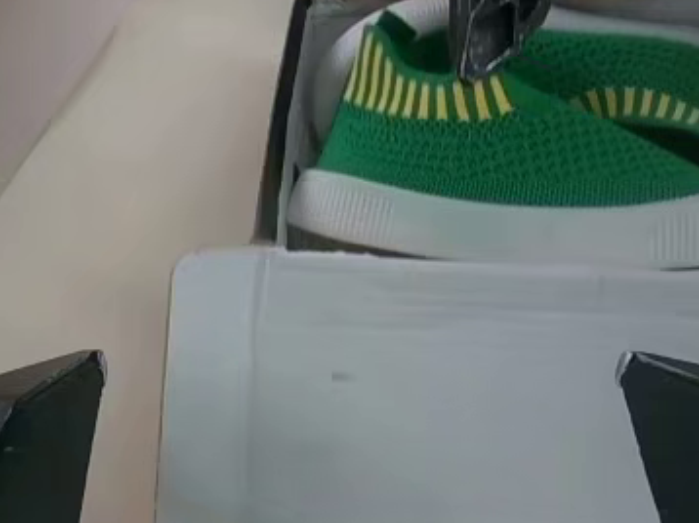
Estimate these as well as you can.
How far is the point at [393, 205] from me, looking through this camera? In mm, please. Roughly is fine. ~245 mm
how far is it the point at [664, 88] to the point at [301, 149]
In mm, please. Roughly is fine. ~120 mm
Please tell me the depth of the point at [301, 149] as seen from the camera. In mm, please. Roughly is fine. ~268 mm
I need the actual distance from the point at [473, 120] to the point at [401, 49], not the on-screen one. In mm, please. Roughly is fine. ~40 mm
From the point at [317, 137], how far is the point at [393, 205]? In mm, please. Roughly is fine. ~45 mm
